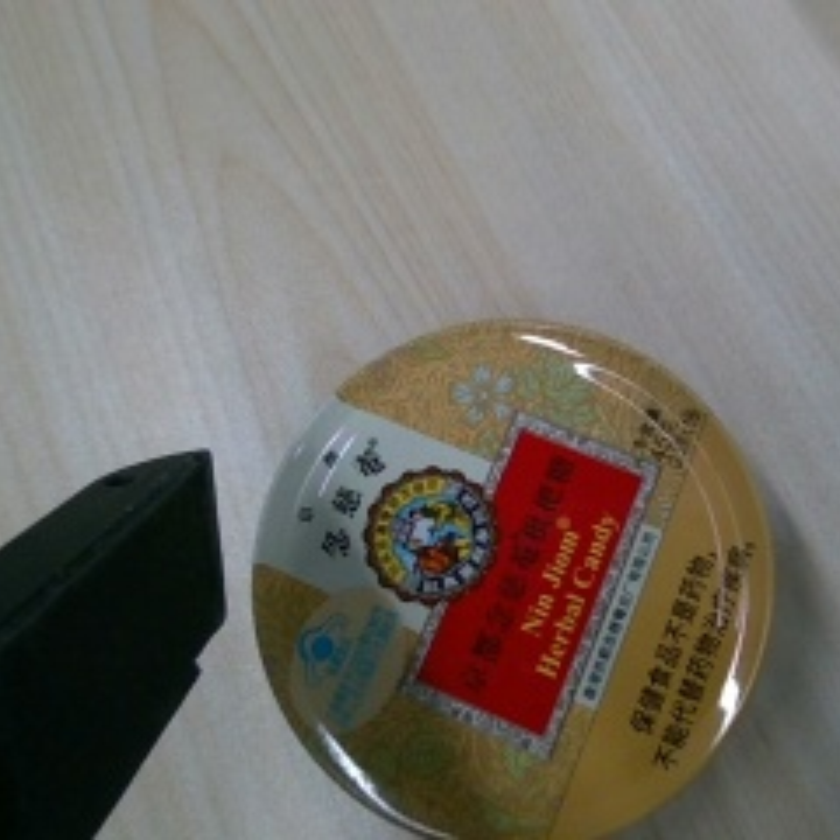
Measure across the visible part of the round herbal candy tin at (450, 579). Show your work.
Real span ≈ 6.9 cm
Edge pixels: (253, 579), (771, 579)
Span in pixels = 771 − 253 = 518 px
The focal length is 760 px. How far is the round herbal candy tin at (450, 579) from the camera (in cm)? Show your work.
Depth = focal length × real span / span in pixels = 760 × 6.9 / 518 = 10.1 cm
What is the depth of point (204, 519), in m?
0.081
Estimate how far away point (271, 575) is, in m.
0.102
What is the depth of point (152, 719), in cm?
7.2
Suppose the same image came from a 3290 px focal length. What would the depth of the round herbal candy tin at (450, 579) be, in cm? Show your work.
Depth = focal length × real span / span in pixels = 3290 × 6.9 / 518 = 43.8 cm
